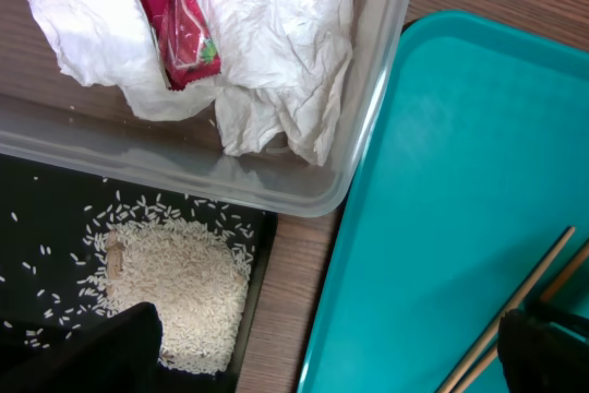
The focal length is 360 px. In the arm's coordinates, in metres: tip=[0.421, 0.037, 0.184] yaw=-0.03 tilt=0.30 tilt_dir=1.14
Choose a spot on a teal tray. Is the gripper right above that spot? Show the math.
Teal tray: at (523, 146)
Going straight down, the gripper lands at: (301, 198)
Error right in the picture ≈ 0.181 m
Error up in the picture ≈ 0.041 m
Picture right, in the arm's axes = (cos(yaw), sin(yaw)) = (cos(-0.03), sin(-0.03)) = (1.000, -0.030)
Picture up, in the arm's axes = (-sin(yaw), cos(yaw)) = (0.030, 1.000)
Move = error right · picture right + error up · picture up = 0.181 · (1.000, -0.030) + 0.041 · (0.030, 1.000) = (0.182, 0.036) m
New position = tip + move = (0.421, 0.037) + (0.182, 0.036) = (0.603, 0.073) m
Length of the move = √(0.182² + 0.036²) = 0.186 m
Lined up (within 0.02 m)? 0.186 ≥ 0.02, so no
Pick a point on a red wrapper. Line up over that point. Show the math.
Red wrapper: at (191, 60)
Going straight down, the gripper lands at: (301, 198)
Error right in the picture ≈ -0.070 m
Error up in the picture ≈ 0.094 m
Picture right, in the arm's axes = (cos(yaw), sin(yaw)) = (cos(-0.03), sin(-0.03)) = (1.000, -0.030)
Picture up, in the arm's axes = (-sin(yaw), cos(yaw)) = (0.030, 1.000)
Move = error right · picture right + error up · picture up = -0.070 · (1.000, -0.030) + 0.094 · (0.030, 1.000) = (-0.067, 0.096) m
New position = tip + move = (0.421, 0.037) + (-0.067, 0.096) = (0.354, 0.133) m
Length of the move = √((-0.067)² + 0.096²) = 0.117 m
Already lined up (within 0.02 m)? 0.117 ≥ 0.02, so no
